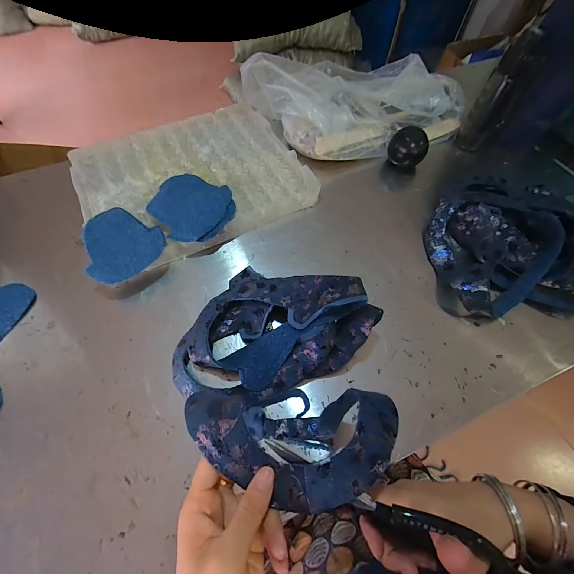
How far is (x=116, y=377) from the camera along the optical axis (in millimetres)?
409

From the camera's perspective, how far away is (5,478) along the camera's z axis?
34.9cm

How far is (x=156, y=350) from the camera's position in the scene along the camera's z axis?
425 millimetres

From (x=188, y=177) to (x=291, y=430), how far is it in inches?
20.52

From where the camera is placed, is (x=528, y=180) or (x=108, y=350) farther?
(x=528, y=180)

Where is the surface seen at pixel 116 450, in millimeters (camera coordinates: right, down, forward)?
(-224, 215, 363)

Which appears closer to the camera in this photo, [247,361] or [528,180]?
[247,361]

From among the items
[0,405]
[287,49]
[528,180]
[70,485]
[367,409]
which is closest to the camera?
[367,409]

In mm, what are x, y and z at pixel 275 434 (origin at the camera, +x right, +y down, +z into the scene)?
(-15, 194, 363)

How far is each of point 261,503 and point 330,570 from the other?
0.236m

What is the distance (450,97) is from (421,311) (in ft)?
1.943

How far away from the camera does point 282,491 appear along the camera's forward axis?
8.06 inches

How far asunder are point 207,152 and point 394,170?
0.445 meters

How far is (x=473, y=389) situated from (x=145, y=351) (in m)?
0.486

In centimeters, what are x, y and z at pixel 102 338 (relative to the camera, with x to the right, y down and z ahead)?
(-29.4, 8.2, 43.9)

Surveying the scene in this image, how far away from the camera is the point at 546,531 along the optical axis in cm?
22.3

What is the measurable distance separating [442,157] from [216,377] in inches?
29.46

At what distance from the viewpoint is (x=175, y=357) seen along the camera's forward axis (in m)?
0.412

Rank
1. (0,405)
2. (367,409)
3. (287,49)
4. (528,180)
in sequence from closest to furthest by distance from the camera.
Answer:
(367,409) < (0,405) < (528,180) < (287,49)

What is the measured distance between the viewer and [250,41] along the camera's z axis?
6.818 feet

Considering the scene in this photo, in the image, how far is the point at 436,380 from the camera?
1.324 ft

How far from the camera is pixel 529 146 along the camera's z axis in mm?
668

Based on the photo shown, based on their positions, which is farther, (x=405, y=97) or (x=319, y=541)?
(x=405, y=97)
